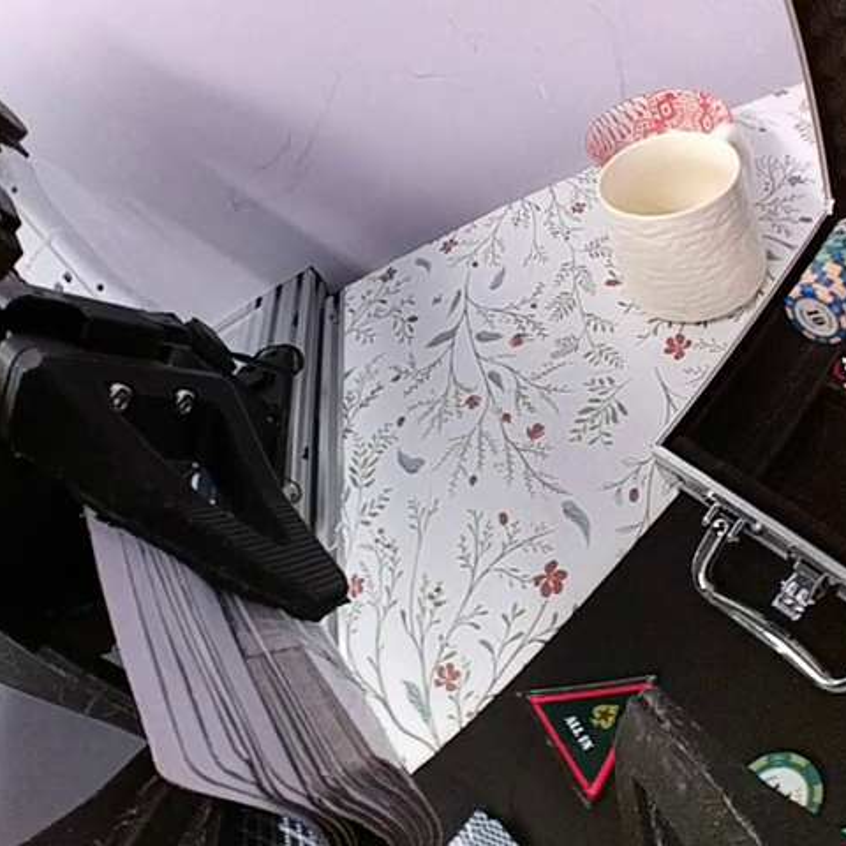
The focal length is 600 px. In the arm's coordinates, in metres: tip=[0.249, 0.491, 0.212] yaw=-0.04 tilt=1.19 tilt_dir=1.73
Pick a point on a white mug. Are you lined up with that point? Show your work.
White mug: pixel (690, 254)
Spot straight below the gripper: (428, 727)
Offset right in the image ≈ 0.103 m
Offset up in the image ≈ 0.245 m
Image right, in the arm's axes = (cos(yaw), sin(yaw)) = (cos(-0.04), sin(-0.04)) = (0.999, -0.040)
Image up, in the arm's axes = (-sin(yaw), cos(yaw)) = (0.040, 0.999)
Move = offset right × image right + offset up × image up = 0.103 × (0.999, -0.040) + 0.245 × (0.040, 0.999) = (0.113, 0.241) m
Target = tip + move = (0.249, 0.491) + (0.113, 0.241) = (0.362, 0.732) m
Length of the move = √(0.113² + 0.241²) = 0.266 m
Lined up (within 0.02 m)? 0.266 ≥ 0.02, so no
